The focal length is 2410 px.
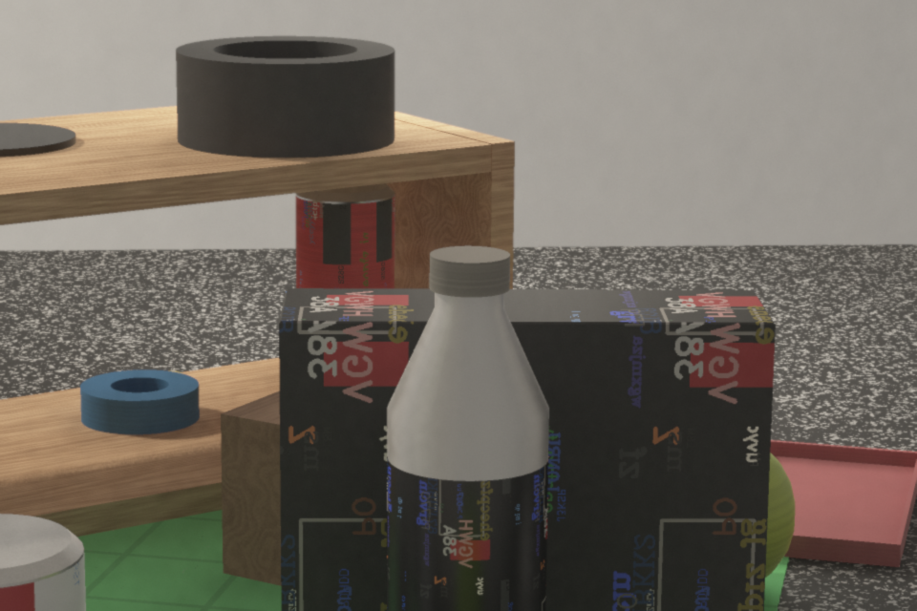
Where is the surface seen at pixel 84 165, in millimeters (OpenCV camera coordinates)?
(-186, -69, 1198)

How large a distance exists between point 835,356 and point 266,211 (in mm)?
2552

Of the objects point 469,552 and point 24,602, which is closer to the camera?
point 24,602

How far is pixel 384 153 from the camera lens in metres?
1.241

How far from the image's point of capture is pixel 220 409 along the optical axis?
1350mm

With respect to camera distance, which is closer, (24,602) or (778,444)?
(24,602)

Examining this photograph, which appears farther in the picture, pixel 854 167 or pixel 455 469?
pixel 854 167

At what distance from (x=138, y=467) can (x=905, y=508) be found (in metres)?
0.389

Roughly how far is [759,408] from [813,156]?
3795 mm

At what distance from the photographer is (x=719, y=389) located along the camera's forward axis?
3.178ft

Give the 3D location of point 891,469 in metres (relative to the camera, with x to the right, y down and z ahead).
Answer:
(0.232, 0.088, 1.290)

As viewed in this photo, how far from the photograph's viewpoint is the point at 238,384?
4.600 feet

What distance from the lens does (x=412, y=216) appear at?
134.5cm

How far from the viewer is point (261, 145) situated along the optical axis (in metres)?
1.222

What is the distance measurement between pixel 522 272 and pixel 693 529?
31.54 inches

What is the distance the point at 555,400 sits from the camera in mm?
968

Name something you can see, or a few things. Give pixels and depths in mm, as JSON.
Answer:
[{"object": "bottle", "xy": [467, 452], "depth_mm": 884}]

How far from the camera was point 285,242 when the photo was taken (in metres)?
4.056
